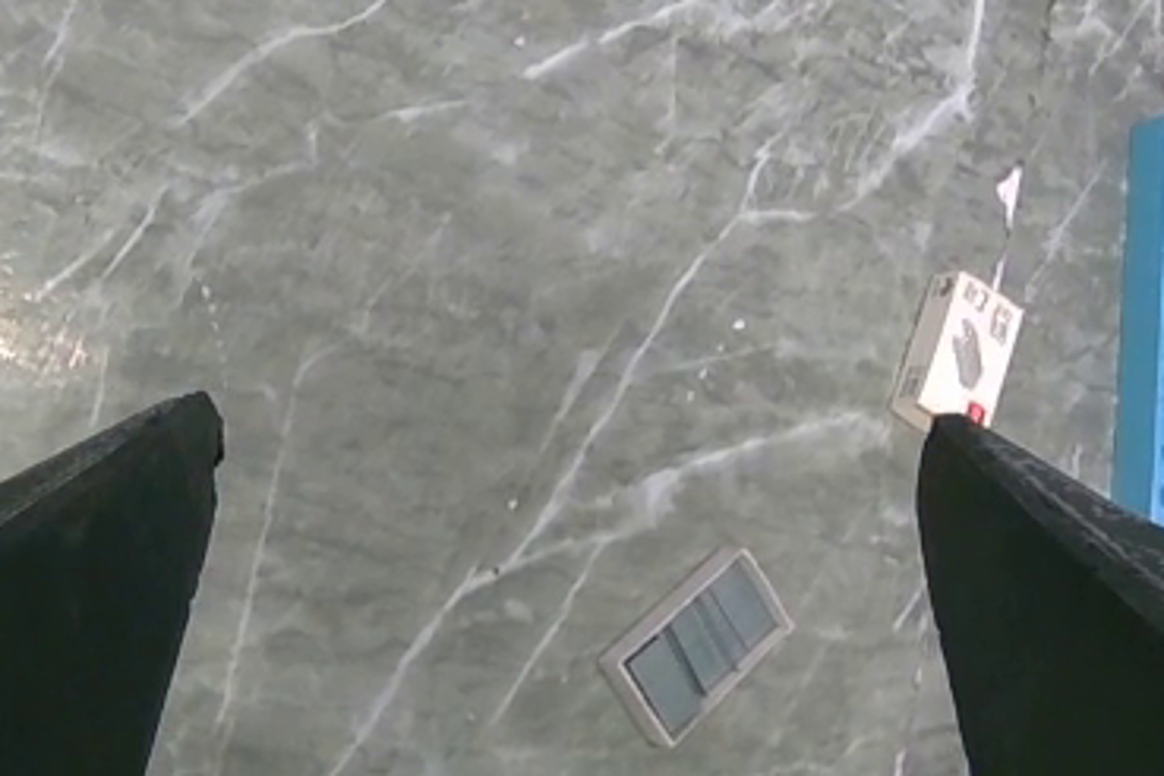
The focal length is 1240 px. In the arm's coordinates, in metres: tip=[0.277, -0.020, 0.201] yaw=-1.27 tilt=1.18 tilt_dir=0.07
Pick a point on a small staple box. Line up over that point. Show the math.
Small staple box: pixel (966, 332)
Where the gripper would land: (225, 502)
Gap right in the image ~ 0.236 m
Gap up in the image ~ 0.066 m
Image right, in the arm's axes = (cos(yaw), sin(yaw)) = (cos(-1.27), sin(-1.27)) = (0.296, -0.955)
Image up, in the arm's axes = (-sin(yaw), cos(yaw)) = (0.955, 0.296)
Move = gap right * image right + gap up * image up = 0.236 * (0.296, -0.955) + 0.066 * (0.955, 0.296) = (0.133, -0.206) m
Goal = tip + move = (0.277, -0.020) + (0.133, -0.206) = (0.410, -0.226) m
Length of the move = sqrt(0.133**2 + (-0.206)**2) = 0.245 m
Lined up to begin with (within 0.02 m)? 0.245 >= 0.02, so no
